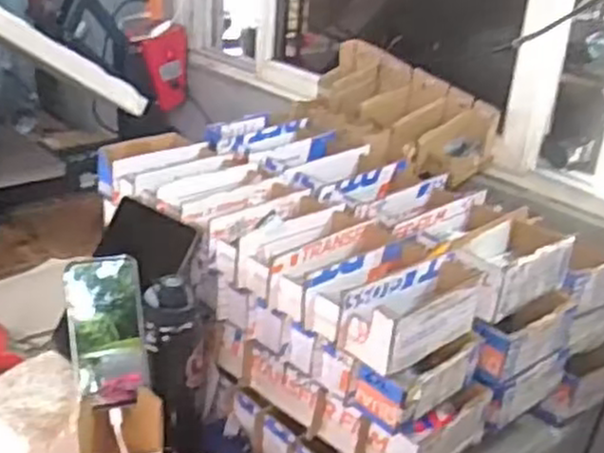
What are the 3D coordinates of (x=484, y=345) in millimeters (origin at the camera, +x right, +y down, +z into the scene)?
(227, 148, 946)

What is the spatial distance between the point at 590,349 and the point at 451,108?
0.475m

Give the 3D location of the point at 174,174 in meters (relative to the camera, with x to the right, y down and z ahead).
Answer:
(-0.197, -0.080, 1.151)

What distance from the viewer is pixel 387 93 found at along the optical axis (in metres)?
1.464

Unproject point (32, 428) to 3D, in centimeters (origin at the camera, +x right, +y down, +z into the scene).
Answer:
(-33.3, 25.0, 90.7)

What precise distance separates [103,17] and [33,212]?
0.599 m

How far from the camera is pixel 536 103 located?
129.8 centimetres

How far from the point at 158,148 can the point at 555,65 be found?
2.221 ft

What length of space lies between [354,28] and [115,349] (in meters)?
1.571

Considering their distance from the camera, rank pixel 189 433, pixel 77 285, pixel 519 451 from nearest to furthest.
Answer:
pixel 77 285
pixel 189 433
pixel 519 451

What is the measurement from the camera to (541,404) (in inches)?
44.55

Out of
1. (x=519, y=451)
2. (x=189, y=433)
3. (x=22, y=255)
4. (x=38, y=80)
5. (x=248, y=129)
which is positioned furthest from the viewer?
(x=38, y=80)

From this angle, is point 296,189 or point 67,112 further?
point 67,112

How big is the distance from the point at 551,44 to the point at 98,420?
93.8cm

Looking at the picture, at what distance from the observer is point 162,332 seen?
3.045ft

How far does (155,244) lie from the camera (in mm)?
1100

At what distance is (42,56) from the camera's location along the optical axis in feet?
5.307

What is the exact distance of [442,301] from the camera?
84.3 centimetres

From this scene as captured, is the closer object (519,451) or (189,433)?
(189,433)

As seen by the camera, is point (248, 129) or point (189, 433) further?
point (248, 129)

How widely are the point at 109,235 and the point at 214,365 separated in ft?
0.820

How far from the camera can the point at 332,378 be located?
36.10 inches

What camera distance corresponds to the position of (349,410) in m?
0.913
